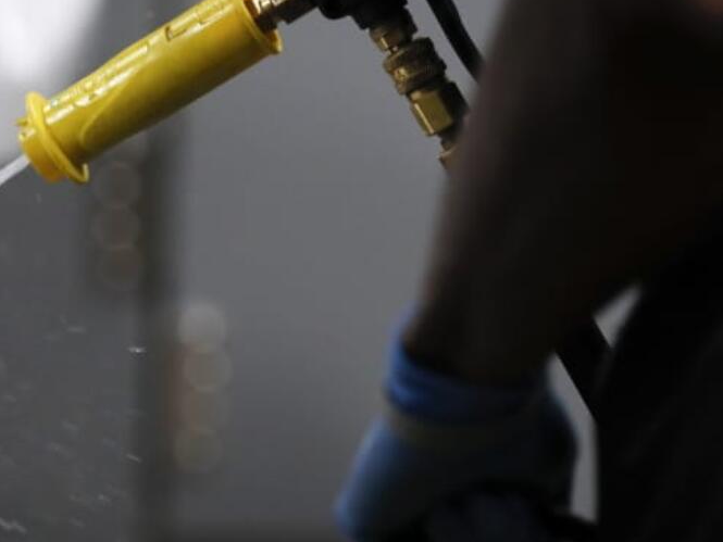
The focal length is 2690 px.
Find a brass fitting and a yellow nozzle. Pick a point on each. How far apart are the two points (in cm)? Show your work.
Brass fitting: pixel (421, 79), depth ≈ 157.6 cm
Yellow nozzle: pixel (145, 83), depth ≈ 156.6 cm
Gap across the image ≈ 16.2 cm
Depth gap = 157.6 - 156.6 = 1.0 cm
Distance = √(gap across the image² + depth gap²) = √(16.2² + 1.0²) = 16.2 cm
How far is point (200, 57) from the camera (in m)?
1.56
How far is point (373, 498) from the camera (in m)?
1.85
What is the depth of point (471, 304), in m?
1.36
